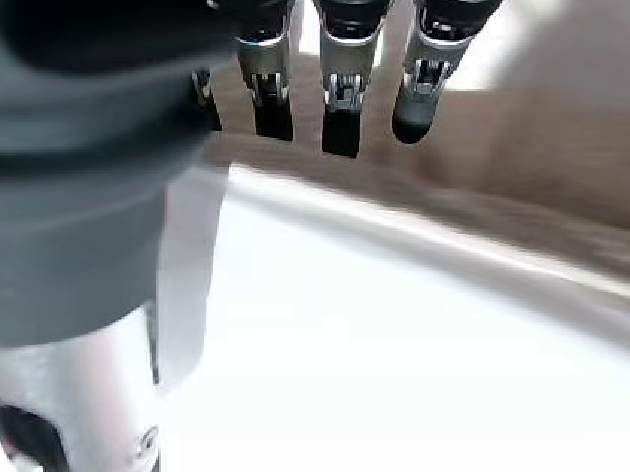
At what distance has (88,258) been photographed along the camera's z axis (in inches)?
2.51

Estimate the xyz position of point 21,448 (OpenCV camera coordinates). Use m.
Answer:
(-0.051, 0.037, 0.075)

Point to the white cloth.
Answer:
(419, 380)

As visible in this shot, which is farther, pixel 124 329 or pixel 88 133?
pixel 124 329

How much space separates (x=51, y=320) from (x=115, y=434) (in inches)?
1.11

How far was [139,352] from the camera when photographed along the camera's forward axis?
7.9 centimetres

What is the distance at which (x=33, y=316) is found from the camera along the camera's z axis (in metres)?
0.064

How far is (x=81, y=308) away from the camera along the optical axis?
0.066 metres

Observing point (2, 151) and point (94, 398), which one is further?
point (94, 398)

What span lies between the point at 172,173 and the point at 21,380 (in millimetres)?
41

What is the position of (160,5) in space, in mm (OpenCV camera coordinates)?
(-17, -26, 53)

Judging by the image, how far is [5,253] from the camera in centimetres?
5.8

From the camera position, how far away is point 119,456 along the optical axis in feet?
0.274

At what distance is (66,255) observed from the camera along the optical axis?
0.062 metres

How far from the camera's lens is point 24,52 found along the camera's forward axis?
0.143 ft

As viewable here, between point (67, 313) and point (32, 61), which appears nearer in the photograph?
point (32, 61)
